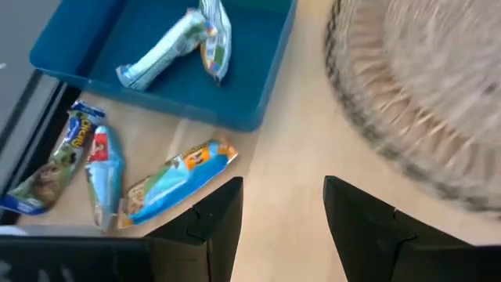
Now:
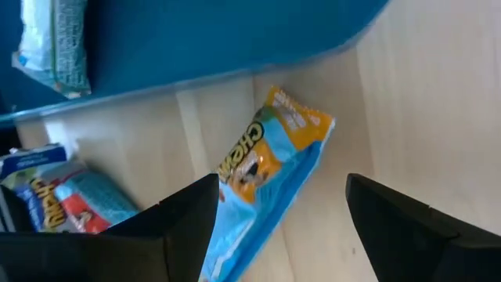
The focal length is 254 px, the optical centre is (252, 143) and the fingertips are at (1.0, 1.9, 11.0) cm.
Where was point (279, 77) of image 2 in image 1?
[226, 131]
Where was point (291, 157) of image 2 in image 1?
[215, 155]
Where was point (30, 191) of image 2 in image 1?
[78, 123]
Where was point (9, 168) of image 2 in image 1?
[77, 107]
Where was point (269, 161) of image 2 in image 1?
[206, 155]
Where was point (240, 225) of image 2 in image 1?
[178, 178]
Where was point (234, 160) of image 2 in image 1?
[192, 150]
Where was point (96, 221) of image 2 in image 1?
[105, 152]
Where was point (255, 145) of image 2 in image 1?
[203, 147]
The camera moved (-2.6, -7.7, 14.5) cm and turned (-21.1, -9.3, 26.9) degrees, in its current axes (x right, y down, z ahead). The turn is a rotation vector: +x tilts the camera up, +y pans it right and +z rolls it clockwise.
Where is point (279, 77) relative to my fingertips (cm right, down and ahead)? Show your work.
Same point in image 1: (226, 131)
Lens distortion: small
Without the rotation = (226, 131) rotated by (21.1, 9.3, -26.9) degrees = (240, 40)
Disparity in x = 240 - 279 = -39 px
Pixels from centre = 240 - 252 = -12 px
Depth = (focal length * move right - pixels from centre * move ahead) / disparity = (254 * (-2.6) - (-12) * 14.5) / (-39) = (-660.4 - (-174)) / (-39) = -486.4 / (-39) = 12.5 cm
Right of the camera = (x - centre x) * depth / focal length = (279 - 252) * 12.5 / 254 = 1.3 cm
Down from the camera = (y - centre y) * depth / focal length = (77 - 143) * 12.5 / 254 = -3.2 cm
Offset = (right, down, depth) - fingertips = (1.3, -3.2, 12.5) - (1.0, 1.9, 11.0) = (0.3, -5.1, 1.5) cm
Between the fingers? no
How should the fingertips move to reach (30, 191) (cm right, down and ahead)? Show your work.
Same point in image 1: (78, 123)
Lens distortion: small
Without the rotation = (78, 123) rotated by (21.1, 9.3, -26.9) degrees = (115, 103)
Disparity in y = 103 - 191 = -88 px
Pixels from centre = 103 - 143 = -40 px
Depth = (focal length * move down - pixels from centre * move ahead) / disparity = (254 * (-7.7) - (-40) * 14.5) / (-88) = (-1955.8 - (-580)) / (-88) = -1375.8 / (-88) = 15.6 cm
Right of the camera ~ -13.8 cm
Down from the camera ~ 3.0 cm
Offset = (right, down, depth) - fingertips = (-13.8, 3.0, 15.6) - (1.0, 1.9, 11.0) = (-14.8, 1.1, 4.6) cm
Between the fingers? no
